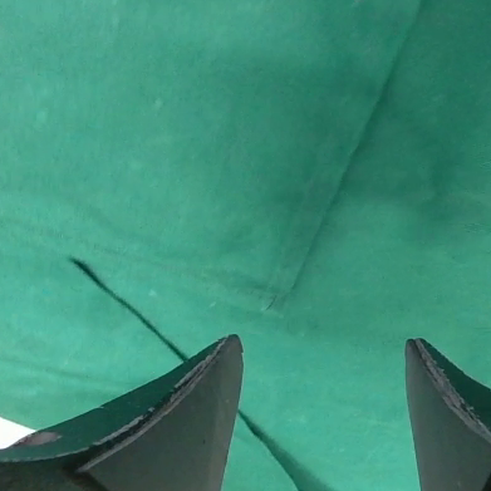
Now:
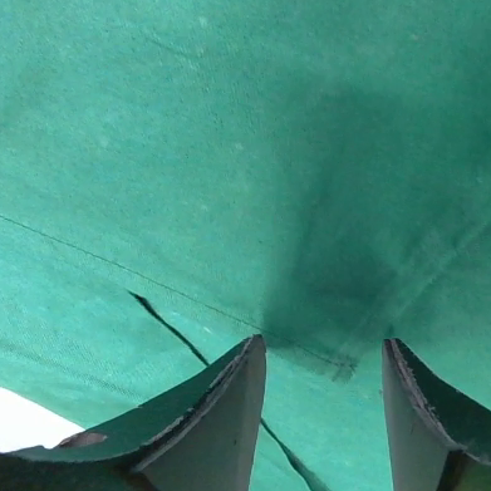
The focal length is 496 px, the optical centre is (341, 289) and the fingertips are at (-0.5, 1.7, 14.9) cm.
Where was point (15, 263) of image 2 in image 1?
out of view
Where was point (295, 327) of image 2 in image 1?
[228, 269]
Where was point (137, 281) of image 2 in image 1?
[83, 250]
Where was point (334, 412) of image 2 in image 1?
[278, 357]
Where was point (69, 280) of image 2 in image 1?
[19, 265]
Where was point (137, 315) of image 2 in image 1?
[87, 291]
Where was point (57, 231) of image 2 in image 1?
[4, 211]
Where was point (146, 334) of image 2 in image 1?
[97, 312]
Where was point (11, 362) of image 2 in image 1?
out of view
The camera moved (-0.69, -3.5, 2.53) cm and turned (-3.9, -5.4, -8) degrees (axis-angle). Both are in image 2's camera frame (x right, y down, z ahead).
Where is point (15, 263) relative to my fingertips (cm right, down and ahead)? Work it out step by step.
In image 1: out of view, so can't triangulate
Depth by eye ≈ 16.9 cm
Right of the camera ≈ -11.3 cm
Down from the camera ≈ -0.9 cm
From the fingertips = (right, down, depth) - fingertips = (-11.3, -0.9, 16.9) - (-0.5, 1.7, 14.9) = (-10.8, -2.6, 2.0) cm
Between the fingers? no
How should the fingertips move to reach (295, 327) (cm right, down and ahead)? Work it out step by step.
In image 1: (228, 269)
Lens distortion: small
Without the rotation = (228, 269) rotated by (3.9, 5.4, 8) degrees = (282, 224)
Disparity in y = 224 - 327 = -103 px
Pixels from centre = 224 - 289 = -65 px
Depth = (focal length × move down - pixels from centre × move ahead) / disparity = (496 × (-3.5) - (-65) × 2.53) / (-103) = (-1736 - (-164.45)) / (-103) = -1571.55 / (-103) = 15.3 cm
Right of the camera = (x - centre x) × depth / focal length = (295 - 341) × 15.3 / 496 = -1.4 cm
Down from the camera = (y - centre y) × depth / focal length = (327 - 289) × 15.3 / 496 = 1.2 cm
From the fingertips = (right, down, depth) - fingertips = (-1.4, 1.2, 15.3) - (-0.5, 1.7, 14.9) = (-0.9, -0.5, 0.4) cm
Between the fingers? maybe
